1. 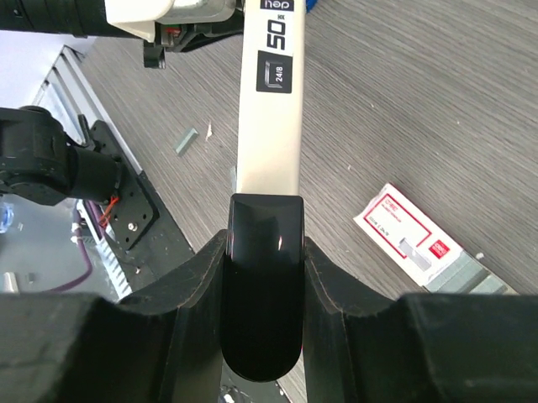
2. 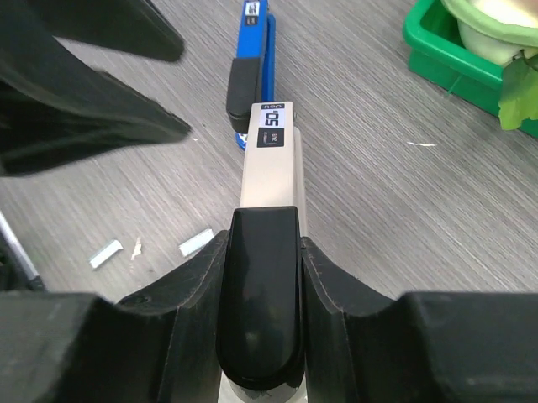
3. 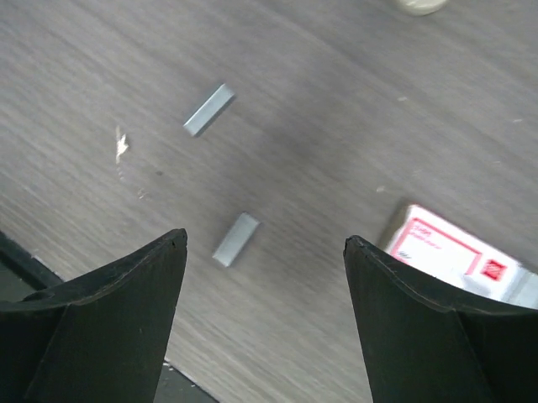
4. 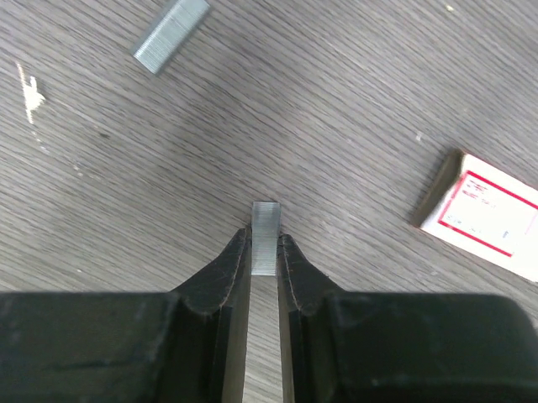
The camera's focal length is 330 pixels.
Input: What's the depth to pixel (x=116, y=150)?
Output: 14.0 centimetres
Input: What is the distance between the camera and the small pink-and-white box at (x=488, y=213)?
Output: 14.8 centimetres
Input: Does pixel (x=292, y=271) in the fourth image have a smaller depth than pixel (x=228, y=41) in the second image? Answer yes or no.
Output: yes
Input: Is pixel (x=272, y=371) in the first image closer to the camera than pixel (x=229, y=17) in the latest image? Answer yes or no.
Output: yes
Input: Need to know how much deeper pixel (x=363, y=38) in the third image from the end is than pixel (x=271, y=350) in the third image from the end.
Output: 23.5 centimetres
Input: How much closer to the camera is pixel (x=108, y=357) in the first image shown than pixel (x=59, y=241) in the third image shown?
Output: 17.9 centimetres
